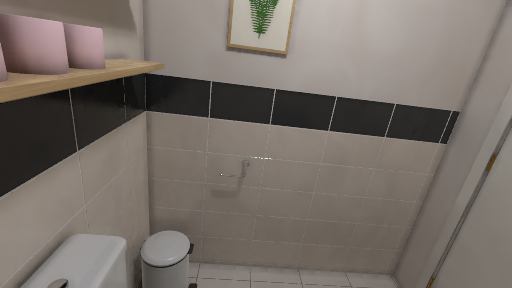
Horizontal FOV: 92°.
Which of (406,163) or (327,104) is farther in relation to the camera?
(406,163)

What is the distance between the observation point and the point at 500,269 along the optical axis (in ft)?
3.591

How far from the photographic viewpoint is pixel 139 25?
1123 mm

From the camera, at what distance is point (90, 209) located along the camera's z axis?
0.877 metres

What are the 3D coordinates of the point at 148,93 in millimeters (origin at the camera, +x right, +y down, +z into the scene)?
(-556, -261, 1272)

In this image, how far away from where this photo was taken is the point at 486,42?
1252 mm

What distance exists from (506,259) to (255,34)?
4.953 ft

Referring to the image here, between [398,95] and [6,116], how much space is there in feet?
5.069

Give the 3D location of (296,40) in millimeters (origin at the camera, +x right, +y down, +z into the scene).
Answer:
(200, -510, 1213)

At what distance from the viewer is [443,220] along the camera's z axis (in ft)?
4.644

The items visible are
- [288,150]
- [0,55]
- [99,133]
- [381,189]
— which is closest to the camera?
[0,55]

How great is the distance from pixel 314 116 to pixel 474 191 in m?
0.882

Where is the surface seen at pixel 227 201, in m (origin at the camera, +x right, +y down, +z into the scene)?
(-0.176, 0.355, 1.519)

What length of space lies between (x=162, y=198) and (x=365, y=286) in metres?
1.474

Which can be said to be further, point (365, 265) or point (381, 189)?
point (365, 265)

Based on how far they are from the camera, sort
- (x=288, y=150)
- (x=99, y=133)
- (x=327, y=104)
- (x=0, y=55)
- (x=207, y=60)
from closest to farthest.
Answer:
1. (x=0, y=55)
2. (x=99, y=133)
3. (x=207, y=60)
4. (x=327, y=104)
5. (x=288, y=150)

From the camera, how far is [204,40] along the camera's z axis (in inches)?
47.09

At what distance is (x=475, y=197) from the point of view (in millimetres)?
1246

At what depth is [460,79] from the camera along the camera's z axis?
131.3 centimetres

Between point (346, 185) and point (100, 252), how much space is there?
1.289 meters

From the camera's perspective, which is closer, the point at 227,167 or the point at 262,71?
the point at 262,71

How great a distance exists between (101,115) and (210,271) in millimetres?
1236

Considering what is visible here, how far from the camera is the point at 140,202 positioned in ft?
4.464
